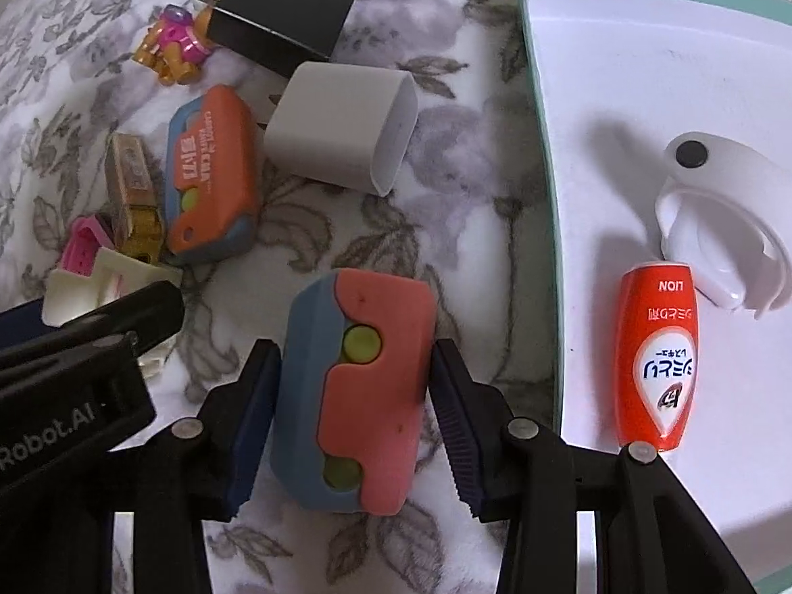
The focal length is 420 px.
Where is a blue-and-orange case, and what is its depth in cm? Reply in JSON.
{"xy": [356, 387], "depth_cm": 10.2}
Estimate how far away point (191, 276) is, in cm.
15.9
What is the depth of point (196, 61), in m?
0.185
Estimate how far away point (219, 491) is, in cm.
6.2
